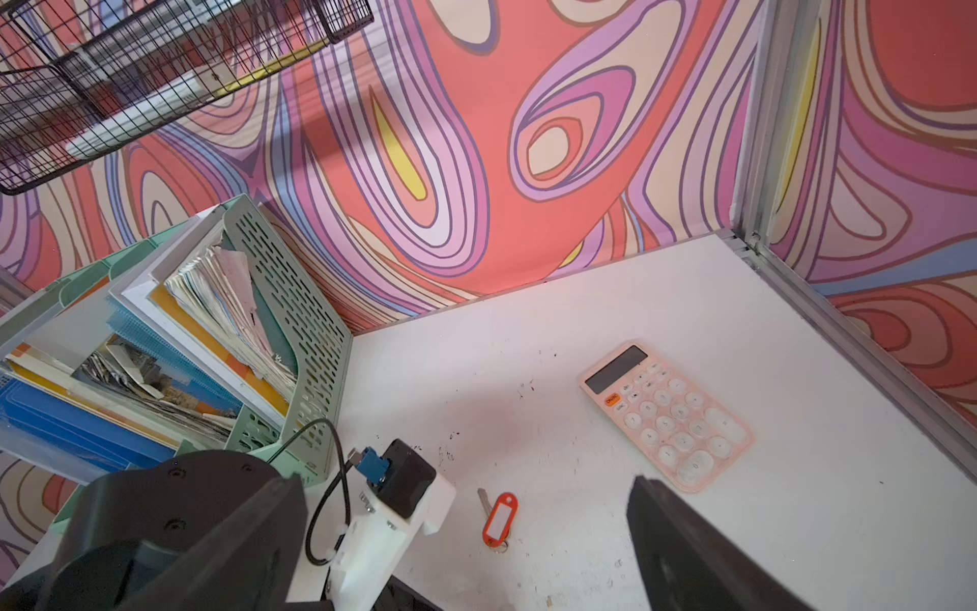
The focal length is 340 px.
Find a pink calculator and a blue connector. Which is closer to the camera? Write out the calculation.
Pink calculator: at (690, 436), depth ≈ 32.3 cm
Blue connector: at (374, 465), depth ≈ 22.3 cm
Comparison: 22.3 < 32.3
Closer to the camera: blue connector
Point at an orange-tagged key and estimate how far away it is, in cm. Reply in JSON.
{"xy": [504, 512], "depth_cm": 34.0}
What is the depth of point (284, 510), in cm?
8.6
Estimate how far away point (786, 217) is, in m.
0.470
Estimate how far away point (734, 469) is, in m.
0.301
